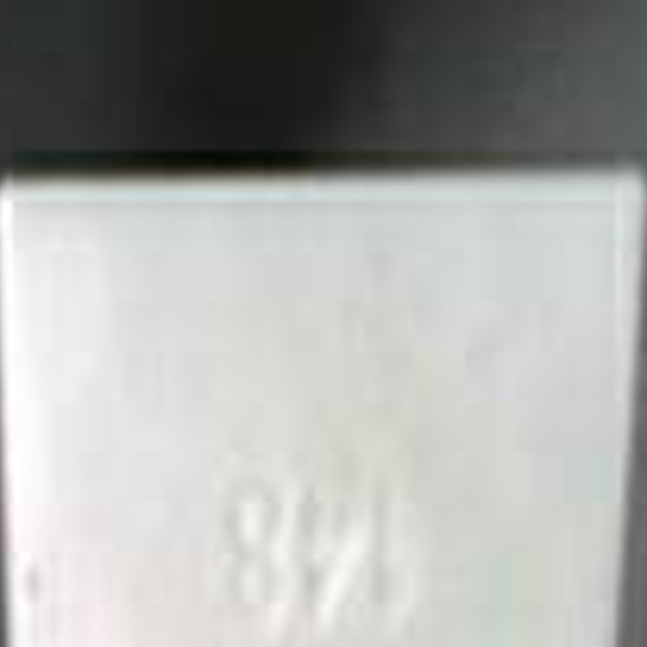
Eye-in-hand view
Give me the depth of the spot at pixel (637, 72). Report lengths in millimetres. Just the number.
121
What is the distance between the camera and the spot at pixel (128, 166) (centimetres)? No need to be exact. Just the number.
12
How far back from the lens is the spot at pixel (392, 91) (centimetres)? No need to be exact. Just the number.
12
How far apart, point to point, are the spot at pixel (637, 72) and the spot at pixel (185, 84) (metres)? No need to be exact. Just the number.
0.05
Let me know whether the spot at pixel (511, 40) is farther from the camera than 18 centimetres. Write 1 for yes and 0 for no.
0
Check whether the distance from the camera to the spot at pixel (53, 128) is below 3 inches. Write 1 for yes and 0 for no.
0
